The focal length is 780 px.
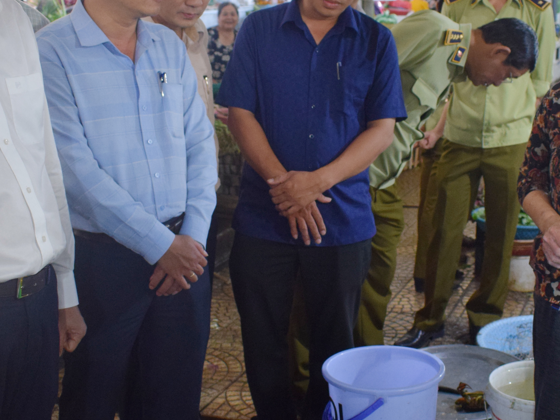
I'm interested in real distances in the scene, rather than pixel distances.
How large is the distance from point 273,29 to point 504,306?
2391 mm

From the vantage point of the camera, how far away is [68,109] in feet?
7.18

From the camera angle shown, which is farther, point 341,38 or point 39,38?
point 341,38

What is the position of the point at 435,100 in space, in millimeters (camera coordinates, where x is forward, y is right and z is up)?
(3260, 656, 463)

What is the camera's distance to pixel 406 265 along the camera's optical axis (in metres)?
5.44

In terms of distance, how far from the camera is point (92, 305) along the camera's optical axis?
2261 millimetres

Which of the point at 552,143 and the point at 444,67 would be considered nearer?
the point at 552,143

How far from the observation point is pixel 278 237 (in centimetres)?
271

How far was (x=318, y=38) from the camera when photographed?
271cm

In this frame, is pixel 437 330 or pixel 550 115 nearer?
pixel 550 115

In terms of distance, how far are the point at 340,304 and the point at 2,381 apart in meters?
1.28

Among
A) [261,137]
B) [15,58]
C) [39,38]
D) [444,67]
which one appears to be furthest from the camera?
[444,67]

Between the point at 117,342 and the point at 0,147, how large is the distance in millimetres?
773

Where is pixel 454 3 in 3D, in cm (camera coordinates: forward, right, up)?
(452, 102, 121)

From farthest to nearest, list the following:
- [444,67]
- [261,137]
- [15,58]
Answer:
[444,67] → [261,137] → [15,58]

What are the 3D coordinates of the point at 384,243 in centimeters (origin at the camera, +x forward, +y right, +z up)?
(349, 47, -15)

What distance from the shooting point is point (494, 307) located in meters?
3.99

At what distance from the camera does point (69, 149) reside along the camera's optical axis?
218 cm

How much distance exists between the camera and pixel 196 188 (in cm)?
245

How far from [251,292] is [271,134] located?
0.56 meters

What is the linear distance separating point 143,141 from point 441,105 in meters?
2.19

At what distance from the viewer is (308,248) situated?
8.92 ft

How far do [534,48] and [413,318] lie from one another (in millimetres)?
1705
